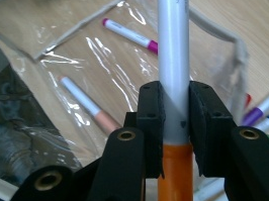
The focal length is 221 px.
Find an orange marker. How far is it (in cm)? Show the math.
Pixel: (173, 33)
Edges: (161, 83), (190, 83)
Size in the image = 190 − 161 = 29 px
Physical size ≈ 1.5 cm
Depth = focal length × physical size / size in the image = 221 × 1.5 / 29 = 11.4 cm
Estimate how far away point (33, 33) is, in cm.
37.6
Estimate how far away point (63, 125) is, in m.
0.332
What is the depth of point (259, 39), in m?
0.368
